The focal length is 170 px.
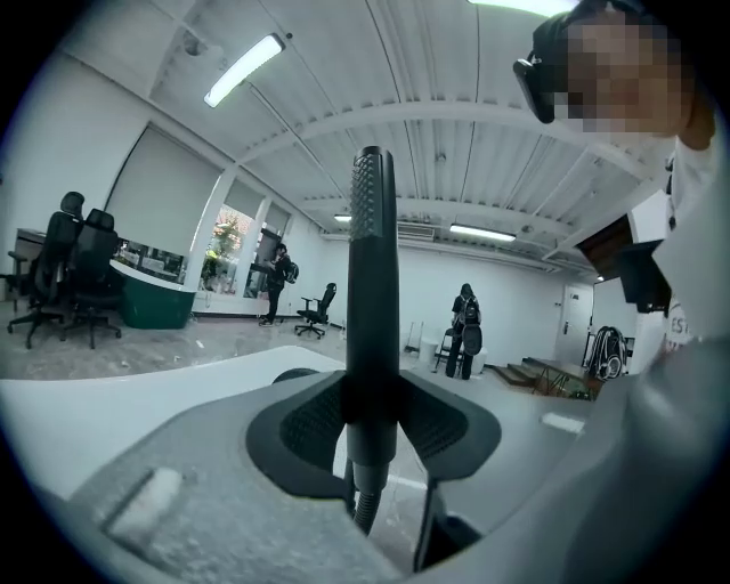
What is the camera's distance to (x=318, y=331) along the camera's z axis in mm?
3564

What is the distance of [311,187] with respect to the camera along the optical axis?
3140mm

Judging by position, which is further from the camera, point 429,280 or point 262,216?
point 429,280

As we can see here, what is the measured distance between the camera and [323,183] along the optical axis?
2.931m

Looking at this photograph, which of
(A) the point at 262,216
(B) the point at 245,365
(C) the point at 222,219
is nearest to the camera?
(B) the point at 245,365

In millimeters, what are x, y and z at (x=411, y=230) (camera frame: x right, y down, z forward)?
(995, -1237, 3644)

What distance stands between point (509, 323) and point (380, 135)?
448.8 centimetres

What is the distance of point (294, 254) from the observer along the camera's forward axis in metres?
4.158

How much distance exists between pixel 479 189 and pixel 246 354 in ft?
12.902

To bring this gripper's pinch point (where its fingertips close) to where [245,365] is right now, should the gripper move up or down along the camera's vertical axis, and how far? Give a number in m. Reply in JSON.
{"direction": "down", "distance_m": 0.314}

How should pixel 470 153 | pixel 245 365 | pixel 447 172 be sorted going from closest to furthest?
pixel 245 365 < pixel 470 153 < pixel 447 172

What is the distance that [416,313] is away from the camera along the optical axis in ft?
13.322

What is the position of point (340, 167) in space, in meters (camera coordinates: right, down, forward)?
(-0.417, -1.941, 2.444)

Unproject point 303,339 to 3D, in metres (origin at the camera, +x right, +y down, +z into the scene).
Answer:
(-1.164, 0.987, 3.036)

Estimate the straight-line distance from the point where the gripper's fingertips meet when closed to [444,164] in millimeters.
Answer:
2658

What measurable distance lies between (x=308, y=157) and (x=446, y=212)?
8.136ft

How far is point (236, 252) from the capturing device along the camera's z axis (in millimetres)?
2875

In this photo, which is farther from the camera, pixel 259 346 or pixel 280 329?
pixel 280 329

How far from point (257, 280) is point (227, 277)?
27.06 inches

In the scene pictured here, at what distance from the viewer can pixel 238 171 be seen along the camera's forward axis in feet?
8.008

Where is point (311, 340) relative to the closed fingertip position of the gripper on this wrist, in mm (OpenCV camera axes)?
(-1041, 974, 3004)

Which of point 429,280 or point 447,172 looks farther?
point 429,280

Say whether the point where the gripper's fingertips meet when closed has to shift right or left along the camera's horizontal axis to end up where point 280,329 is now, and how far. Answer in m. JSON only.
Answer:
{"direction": "left", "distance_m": 1.751}

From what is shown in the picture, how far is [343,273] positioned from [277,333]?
7.937ft

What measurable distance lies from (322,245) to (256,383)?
4.801 meters

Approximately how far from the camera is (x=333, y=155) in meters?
2.192

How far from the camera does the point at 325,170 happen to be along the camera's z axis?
234.1cm
